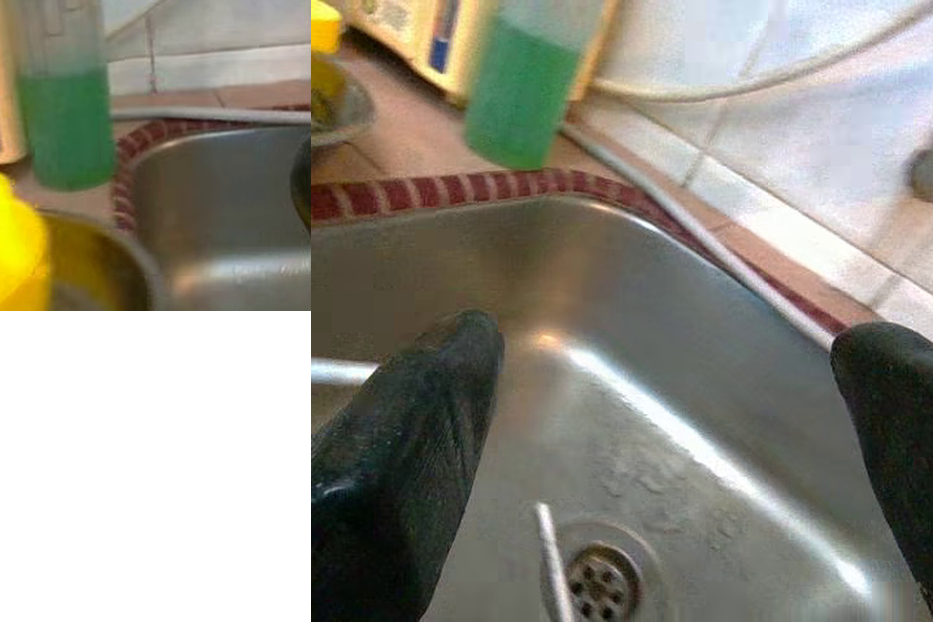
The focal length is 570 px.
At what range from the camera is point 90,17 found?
34.7 cm

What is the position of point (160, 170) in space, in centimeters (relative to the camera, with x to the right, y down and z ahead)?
(0.2, 1.1, 46.2)

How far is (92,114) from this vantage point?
0.373 metres

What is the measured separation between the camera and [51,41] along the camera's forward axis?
0.341m

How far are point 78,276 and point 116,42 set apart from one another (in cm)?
30.8

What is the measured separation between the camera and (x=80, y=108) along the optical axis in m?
0.365

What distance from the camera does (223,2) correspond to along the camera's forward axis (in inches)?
20.84

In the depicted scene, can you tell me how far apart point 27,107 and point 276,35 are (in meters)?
0.284

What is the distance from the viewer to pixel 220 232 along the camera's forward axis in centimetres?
51.2

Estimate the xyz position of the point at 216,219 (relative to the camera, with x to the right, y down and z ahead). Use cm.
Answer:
(5.1, 5.5, 50.7)

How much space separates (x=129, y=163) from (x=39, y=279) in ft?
0.749

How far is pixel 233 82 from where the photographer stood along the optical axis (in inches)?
22.07

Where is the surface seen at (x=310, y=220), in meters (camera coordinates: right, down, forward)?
(0.026, 0.011, 0.102)

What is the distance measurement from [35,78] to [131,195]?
0.350ft

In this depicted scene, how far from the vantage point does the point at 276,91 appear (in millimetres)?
543

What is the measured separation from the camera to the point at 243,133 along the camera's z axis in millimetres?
490

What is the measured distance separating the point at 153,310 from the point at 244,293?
0.290 metres
